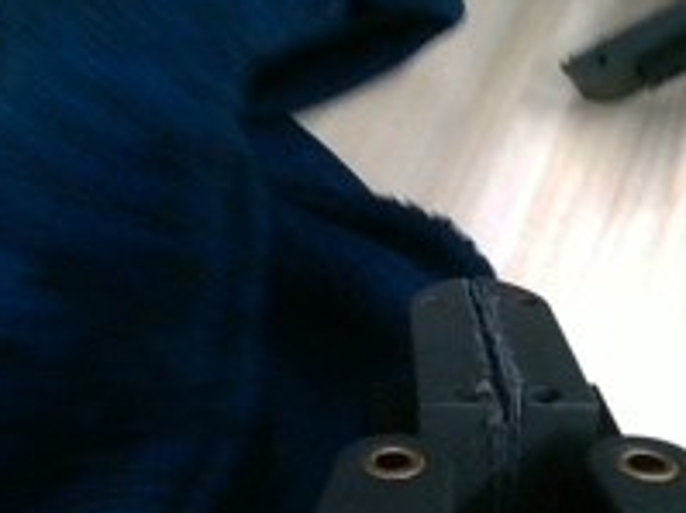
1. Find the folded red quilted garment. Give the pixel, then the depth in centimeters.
I can't find the folded red quilted garment in this picture.
